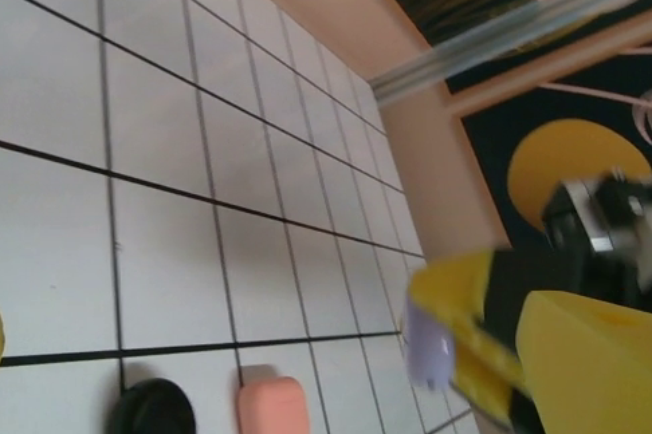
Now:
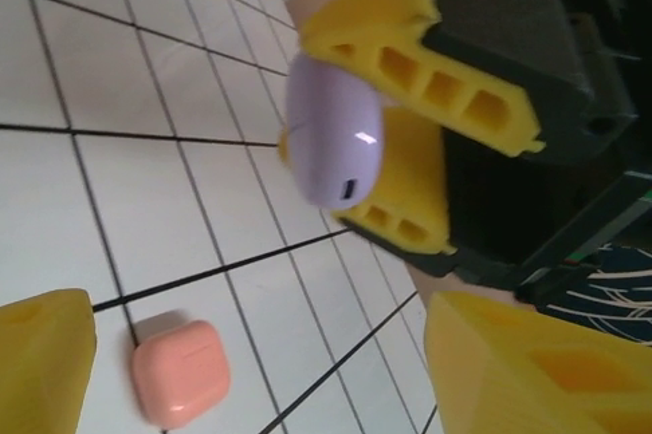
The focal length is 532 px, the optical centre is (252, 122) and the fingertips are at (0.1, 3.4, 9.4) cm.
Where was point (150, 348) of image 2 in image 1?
[254, 389]
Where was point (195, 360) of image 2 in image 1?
[286, 408]
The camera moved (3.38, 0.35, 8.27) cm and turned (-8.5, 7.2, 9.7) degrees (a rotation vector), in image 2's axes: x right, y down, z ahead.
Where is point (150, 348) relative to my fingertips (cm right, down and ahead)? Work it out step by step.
In image 1: (254, 389)
Lens distortion: small
Without the rotation = (254, 389) rotated by (8.5, -7.2, -9.7) degrees = (225, 299)
Disparity in x = 225 − 150 = 75 px
Pixels from centre = 225 − 252 = -27 px
Depth = (focal length × move right − pixels from centre × move ahead) / disparity = (532 × 3.38 − (-27) × 8.27) / 75 = (1798.16 − (-223.29)) / 75 = 2021.45 / 75 = 27.0 cm
Right of the camera ≈ -5.2 cm
Down from the camera ≈ 11.6 cm
From the fingertips = (right, down, depth) − fingertips = (-5.2, 11.6, 27.0) − (0.1, 3.4, 9.4) = (-5.3, 8.2, 17.6) cm
Would closing now pinch that exact spot? no
